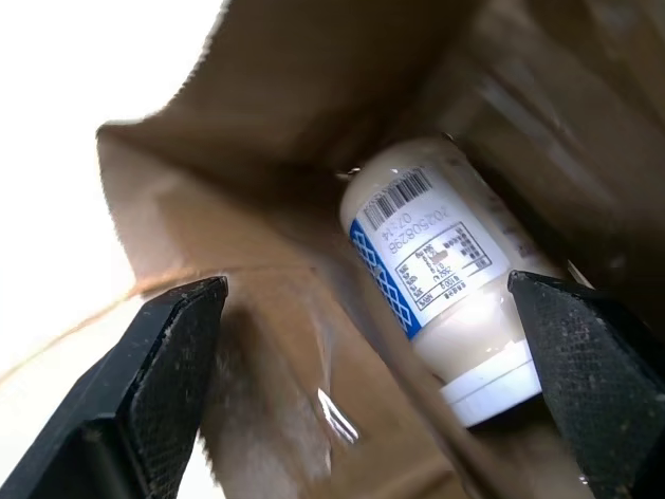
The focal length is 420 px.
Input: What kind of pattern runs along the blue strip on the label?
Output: White crisscrossing lines
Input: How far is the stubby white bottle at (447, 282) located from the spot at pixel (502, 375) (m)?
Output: 0.027 meters
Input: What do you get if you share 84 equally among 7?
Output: 12 each
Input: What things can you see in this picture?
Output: A white bottle with a printed label lies inside an open brown paper bag, with two dark gripper fingers at the edges.
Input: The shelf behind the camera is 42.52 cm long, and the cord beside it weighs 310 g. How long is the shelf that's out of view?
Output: The shelf is 42.52 cm long.
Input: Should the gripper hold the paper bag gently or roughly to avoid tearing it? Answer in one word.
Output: Gently
